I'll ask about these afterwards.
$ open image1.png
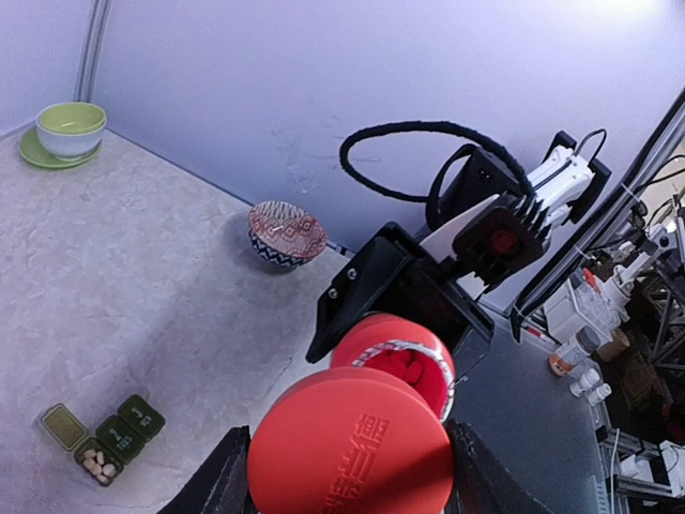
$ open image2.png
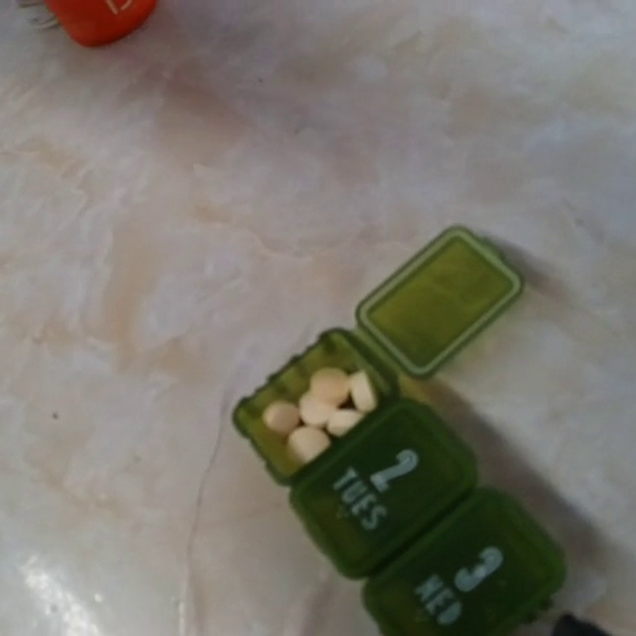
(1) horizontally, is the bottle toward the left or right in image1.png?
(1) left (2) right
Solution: (2) right
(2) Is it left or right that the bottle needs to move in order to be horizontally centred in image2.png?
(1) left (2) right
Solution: (2) right
